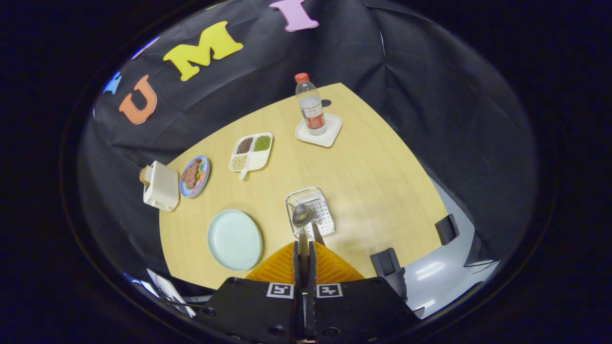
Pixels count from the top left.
Point <374, 215> nearer to the lens than point <326, 118>? Reply YES or NO. YES
How far away does point <244, 140> sit from the point where this was shot in millimeters? Digits only. 537
Any idea how far the table at <377, 181> is from point <240, 76> in millimeters? Digits only. 780
Where along the depth axis is the table at <377, 181>, counting from the camera in millimeters? Digits only. 365
Give me the range from the camera to point <329, 186>. [millimeters] Digits only. 393
From where this photo was taken, how far away is point <240, 76> in millimeters? Digits only. 533
Judge whether point <258, 196> lies more than 300 millimetres away from the camera. Reply YES or NO. YES
Depth of point <337, 145> from the viewer in millimeters? Digits only. 447
